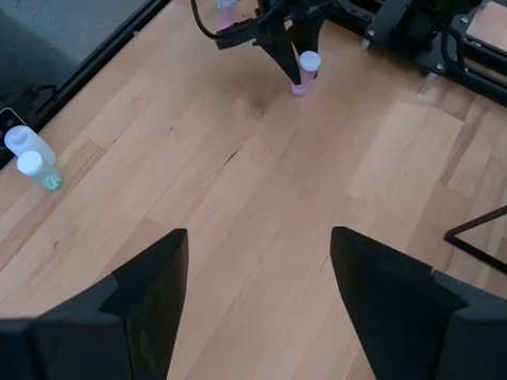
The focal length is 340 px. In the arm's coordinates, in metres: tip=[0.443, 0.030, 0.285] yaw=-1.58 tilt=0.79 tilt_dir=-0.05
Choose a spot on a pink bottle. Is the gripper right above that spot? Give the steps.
Pink bottle: at (310, 58)
Spot straight below the gripper: (231, 314)
Error right in the picture ≈ 0.095 m
Error up in the picture ≈ 0.300 m
Picture right, in the arm's axes = (cos(yaw), sin(yaw)) = (cos(-1.58), sin(-1.58)) = (-0.009, -1.000)
Picture up, in the arm's axes = (-sin(yaw), cos(yaw)) = (1.000, -0.009)
Move = error right × picture right + error up × picture up = 0.095 × (-0.009, -1.000) + 0.300 × (1.000, -0.009) = (0.299, -0.098) m
Goal = tip + move = (0.443, 0.030) + (0.299, -0.098) = (0.742, -0.068) m
Length of the move = √(0.299² + (-0.098)²) = 0.315 m
Lined up (within 0.02 m)? 0.315 ≥ 0.02, so no
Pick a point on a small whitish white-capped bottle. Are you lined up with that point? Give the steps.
Small whitish white-capped bottle: at (35, 168)
Spot straight below the gripper: (231, 314)
Error right in the picture ≈ -0.216 m
Error up in the picture ≈ 0.142 m
Picture right, in the arm's axes = (cos(yaw), sin(yaw)) = (cos(-1.58), sin(-1.58)) = (-0.009, -1.000)
Picture up, in the arm's axes = (-sin(yaw), cos(yaw)) = (1.000, -0.009)
Move = error right × picture right + error up × picture up = -0.216 × (-0.009, -1.000) + 0.142 × (1.000, -0.009) = (0.144, 0.215) m
Goal = tip + move = (0.443, 0.030) + (0.144, 0.215) = (0.587, 0.245) m
Length of the move = √(0.144² + 0.215²) = 0.259 m
Lined up (within 0.02 m)? 0.259 ≥ 0.02, so no
